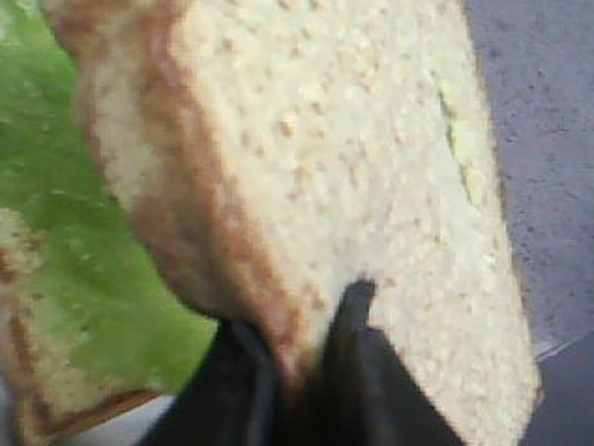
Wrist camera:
Looking at pixel (x=300, y=94) and pixel (x=72, y=370), what sits nearer the lens is pixel (x=300, y=94).
Pixel (x=81, y=255) appears at a camera distance of 256 millimetres.
As the crow flies, pixel (x=72, y=370) to pixel (x=300, y=94) is 157 millimetres.
Comparing pixel (x=30, y=89) with pixel (x=330, y=386), the nearer to the camera is pixel (x=330, y=386).
The extra depth of pixel (x=501, y=227) over pixel (x=173, y=23) is 71 millimetres.
